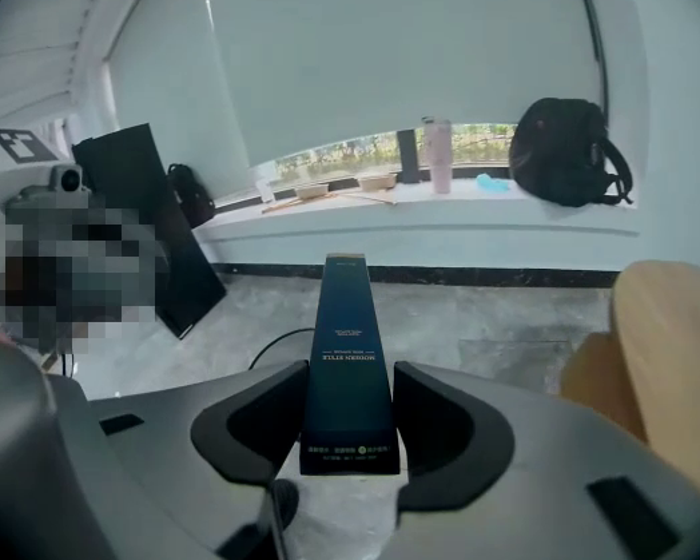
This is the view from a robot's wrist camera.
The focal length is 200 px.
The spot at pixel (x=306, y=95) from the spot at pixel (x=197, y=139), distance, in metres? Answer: about 0.866 metres
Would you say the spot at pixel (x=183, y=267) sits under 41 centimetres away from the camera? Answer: no
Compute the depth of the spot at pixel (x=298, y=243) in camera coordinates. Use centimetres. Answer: about 94.9 centimetres
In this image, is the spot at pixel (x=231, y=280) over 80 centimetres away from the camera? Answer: yes
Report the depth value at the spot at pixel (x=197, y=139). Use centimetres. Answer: about 95.4 centimetres
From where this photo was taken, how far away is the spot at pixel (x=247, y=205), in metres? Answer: about 1.240 metres
